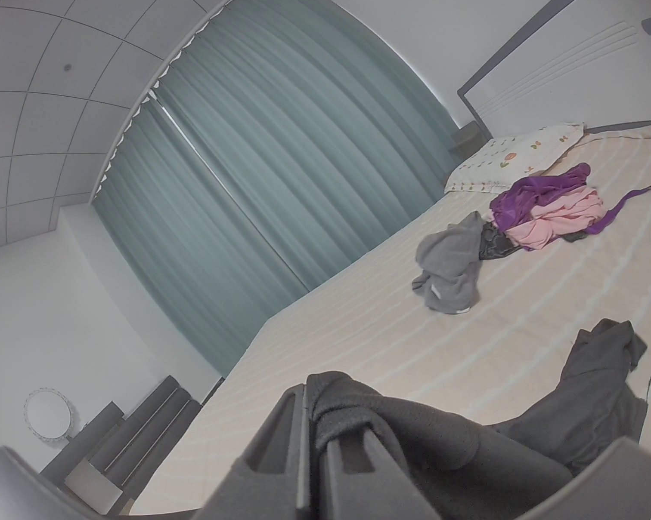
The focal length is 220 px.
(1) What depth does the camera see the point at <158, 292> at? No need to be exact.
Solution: 211 centimeters from the camera.
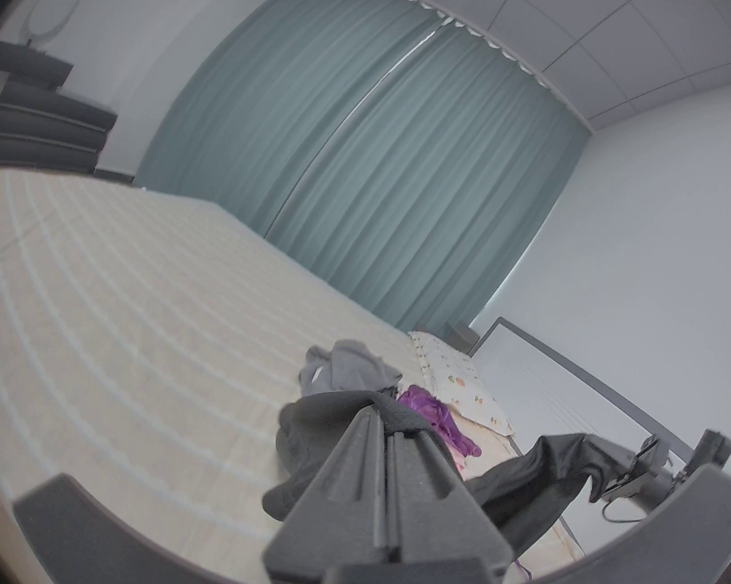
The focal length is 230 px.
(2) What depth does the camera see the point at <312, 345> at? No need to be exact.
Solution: 68 centimeters from the camera.
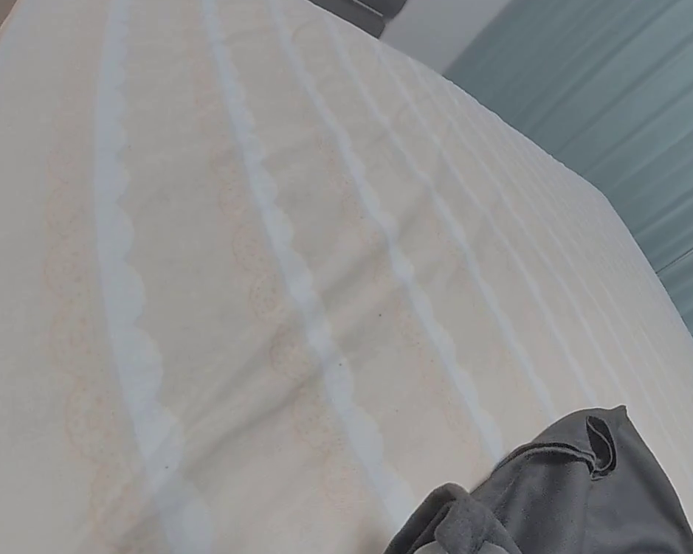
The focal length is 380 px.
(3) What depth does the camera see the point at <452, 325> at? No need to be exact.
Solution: 22 centimeters from the camera.
